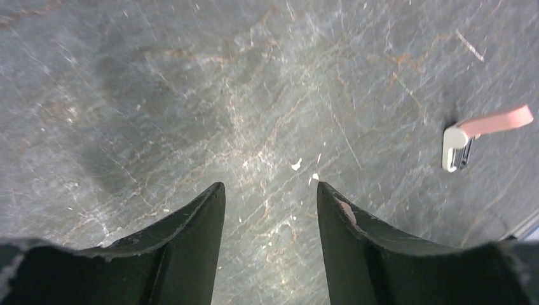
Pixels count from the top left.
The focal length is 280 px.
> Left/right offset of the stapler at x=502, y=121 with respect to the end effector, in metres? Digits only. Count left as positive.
-0.22
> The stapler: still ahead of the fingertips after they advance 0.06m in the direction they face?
Yes
